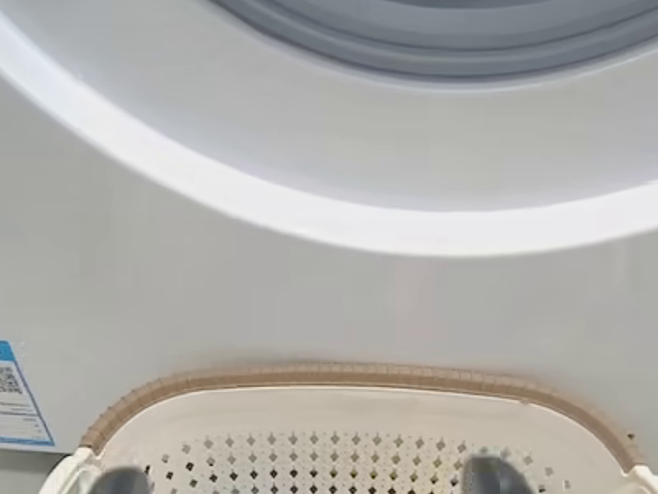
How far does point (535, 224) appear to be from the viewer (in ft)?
1.27

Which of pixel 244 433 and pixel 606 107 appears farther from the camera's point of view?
pixel 244 433

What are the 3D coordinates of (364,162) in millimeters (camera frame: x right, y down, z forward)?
(16, -38, 379)

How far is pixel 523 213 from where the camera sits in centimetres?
39.0

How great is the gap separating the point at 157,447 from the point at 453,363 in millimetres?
169

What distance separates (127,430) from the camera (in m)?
0.42

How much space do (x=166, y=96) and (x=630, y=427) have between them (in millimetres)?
316

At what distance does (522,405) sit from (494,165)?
0.453 feet

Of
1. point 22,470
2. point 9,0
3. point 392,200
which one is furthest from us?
point 22,470

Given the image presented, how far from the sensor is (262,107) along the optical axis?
362 mm

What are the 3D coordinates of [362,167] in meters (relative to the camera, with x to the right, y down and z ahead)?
(0.016, -0.036, 0.380)

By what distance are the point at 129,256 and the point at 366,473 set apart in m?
0.19

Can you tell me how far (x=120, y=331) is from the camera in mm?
440

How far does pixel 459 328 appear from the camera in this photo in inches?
16.65

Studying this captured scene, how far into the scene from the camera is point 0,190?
38.0 centimetres

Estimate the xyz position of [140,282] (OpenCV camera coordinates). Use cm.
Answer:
(-9.5, 1.8, 41.2)

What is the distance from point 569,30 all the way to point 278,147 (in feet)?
0.43

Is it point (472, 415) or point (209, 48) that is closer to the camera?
point (209, 48)

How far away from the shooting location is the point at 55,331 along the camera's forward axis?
1.457 feet

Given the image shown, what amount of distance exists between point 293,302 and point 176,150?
0.319 feet

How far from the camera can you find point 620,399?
453 millimetres

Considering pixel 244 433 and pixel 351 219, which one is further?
pixel 244 433

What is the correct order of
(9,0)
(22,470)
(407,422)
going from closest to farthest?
(9,0) < (407,422) < (22,470)
